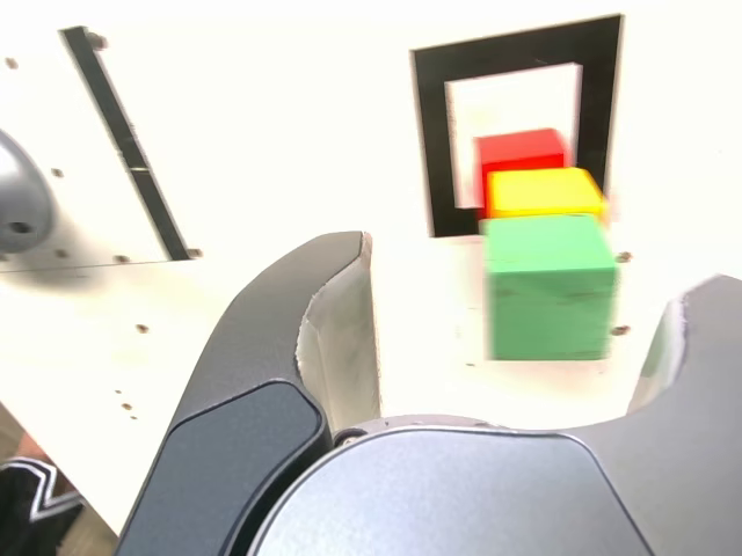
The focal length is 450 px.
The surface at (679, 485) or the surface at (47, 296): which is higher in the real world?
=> the surface at (679, 485)
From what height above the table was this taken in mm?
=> around 250 millimeters
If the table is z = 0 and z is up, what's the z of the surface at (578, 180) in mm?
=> around 58 millimeters
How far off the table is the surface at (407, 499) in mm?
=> around 220 millimeters
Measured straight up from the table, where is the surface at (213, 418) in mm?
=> around 209 millimeters
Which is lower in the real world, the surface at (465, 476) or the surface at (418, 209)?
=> the surface at (418, 209)
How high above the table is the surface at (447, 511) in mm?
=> around 221 millimeters
